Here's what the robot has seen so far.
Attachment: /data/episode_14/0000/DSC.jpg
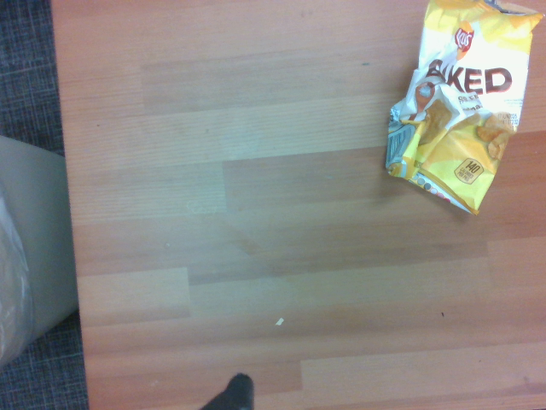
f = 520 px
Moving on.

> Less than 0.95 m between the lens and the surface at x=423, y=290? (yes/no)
yes
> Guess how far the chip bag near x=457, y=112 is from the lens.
It's roughly 0.38 m from the lens.
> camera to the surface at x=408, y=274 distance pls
I'd estimate 0.43 m.
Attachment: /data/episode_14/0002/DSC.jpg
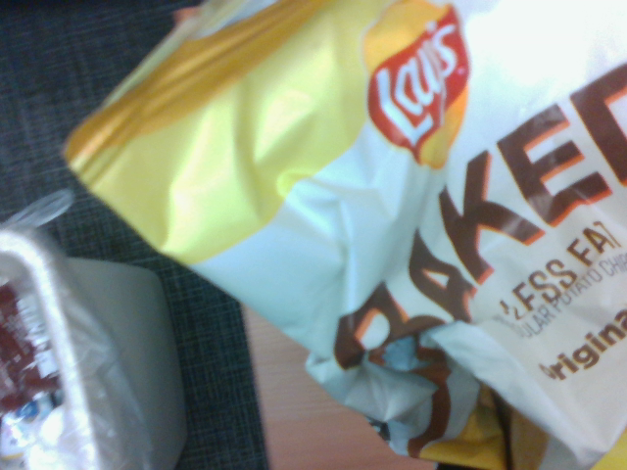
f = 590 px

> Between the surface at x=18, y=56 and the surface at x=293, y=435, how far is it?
Roughly 1.10 m.
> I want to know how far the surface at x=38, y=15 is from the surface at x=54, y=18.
I get 0.03 m.
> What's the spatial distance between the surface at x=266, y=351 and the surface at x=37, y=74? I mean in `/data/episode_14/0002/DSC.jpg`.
It's about 1.04 m.
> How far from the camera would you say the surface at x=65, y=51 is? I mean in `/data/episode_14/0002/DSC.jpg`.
1.17 m or so.
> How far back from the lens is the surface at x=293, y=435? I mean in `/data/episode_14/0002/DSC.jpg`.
Somewhere near 0.35 m.
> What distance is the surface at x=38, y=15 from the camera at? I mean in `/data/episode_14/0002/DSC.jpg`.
Its depth is about 1.18 m.
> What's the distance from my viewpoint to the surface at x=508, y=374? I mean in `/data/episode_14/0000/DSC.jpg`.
0.43 m or so.
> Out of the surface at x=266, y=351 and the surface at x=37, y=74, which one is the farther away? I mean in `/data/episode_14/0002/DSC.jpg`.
The farther one is the surface at x=37, y=74.
